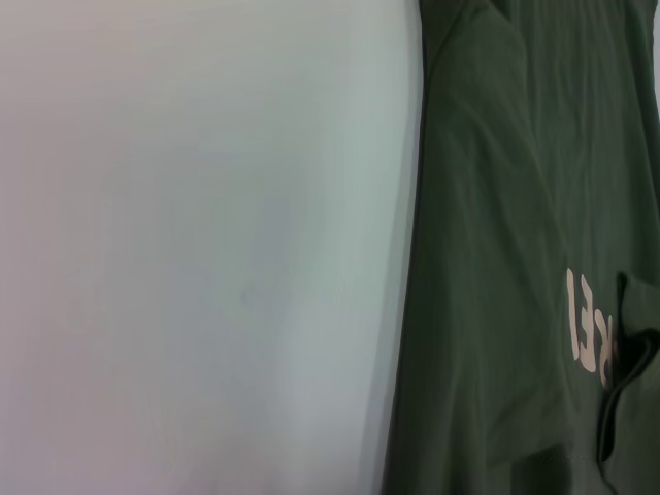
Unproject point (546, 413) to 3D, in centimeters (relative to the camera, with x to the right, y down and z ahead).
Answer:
(9.1, 6.6, 25.8)

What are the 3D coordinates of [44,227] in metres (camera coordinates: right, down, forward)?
(-0.050, -0.004, 0.115)

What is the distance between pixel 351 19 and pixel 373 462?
0.139 meters

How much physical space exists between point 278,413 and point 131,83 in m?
0.084

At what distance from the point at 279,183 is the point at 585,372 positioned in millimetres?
256

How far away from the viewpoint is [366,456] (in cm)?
18.3

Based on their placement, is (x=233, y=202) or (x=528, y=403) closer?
(x=233, y=202)

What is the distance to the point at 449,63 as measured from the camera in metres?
0.239

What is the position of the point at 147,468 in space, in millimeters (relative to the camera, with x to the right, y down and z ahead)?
(-35, 43, 125)

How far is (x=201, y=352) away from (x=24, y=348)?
0.129 ft

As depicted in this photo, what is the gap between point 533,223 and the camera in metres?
0.269

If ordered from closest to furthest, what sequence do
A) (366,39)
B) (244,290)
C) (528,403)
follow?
(244,290) < (366,39) < (528,403)

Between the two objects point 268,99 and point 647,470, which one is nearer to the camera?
point 268,99

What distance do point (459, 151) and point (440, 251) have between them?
0.137 ft

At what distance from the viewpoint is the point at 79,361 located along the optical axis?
0.383 ft

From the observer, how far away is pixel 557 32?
0.386 metres

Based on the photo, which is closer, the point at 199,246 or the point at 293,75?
the point at 199,246

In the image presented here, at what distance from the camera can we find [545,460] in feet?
0.851

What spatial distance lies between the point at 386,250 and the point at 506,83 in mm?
105

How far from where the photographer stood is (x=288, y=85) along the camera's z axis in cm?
17.5

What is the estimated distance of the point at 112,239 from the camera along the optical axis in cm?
12.5

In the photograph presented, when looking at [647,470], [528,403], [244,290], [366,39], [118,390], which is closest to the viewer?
[118,390]

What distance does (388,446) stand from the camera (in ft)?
0.630
